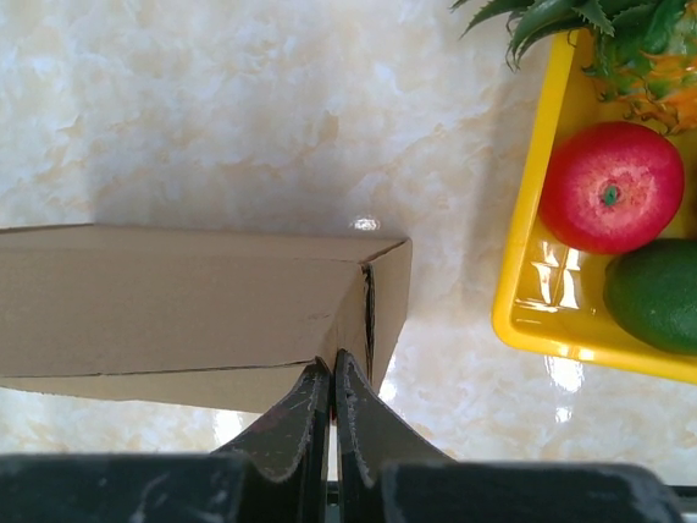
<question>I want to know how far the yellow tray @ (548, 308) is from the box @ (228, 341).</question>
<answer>about 25.6 cm</answer>
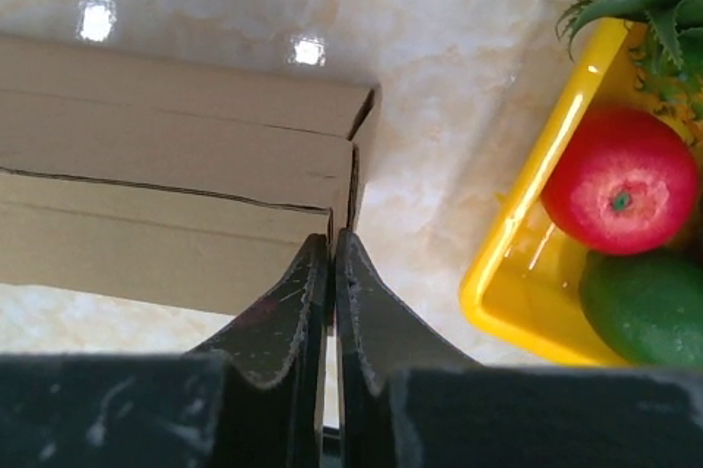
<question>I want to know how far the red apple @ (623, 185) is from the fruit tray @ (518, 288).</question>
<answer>about 10.3 cm</answer>
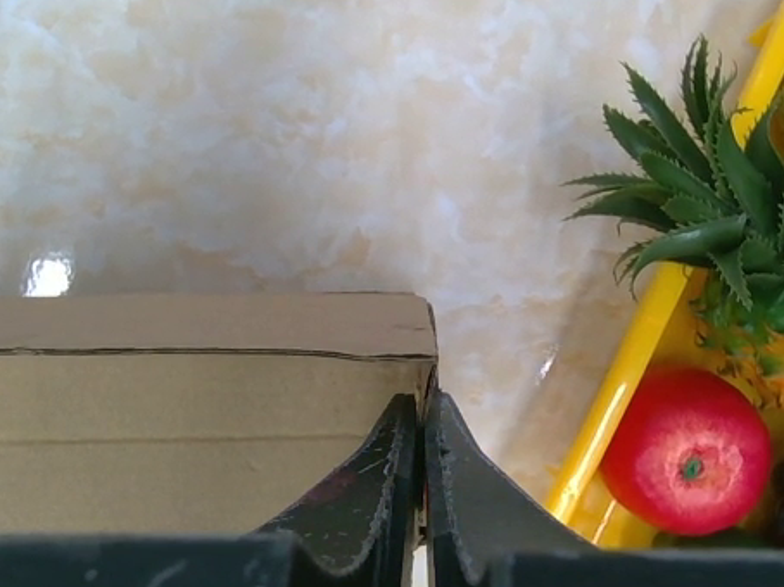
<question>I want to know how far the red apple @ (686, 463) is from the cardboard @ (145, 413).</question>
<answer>about 22.2 cm</answer>
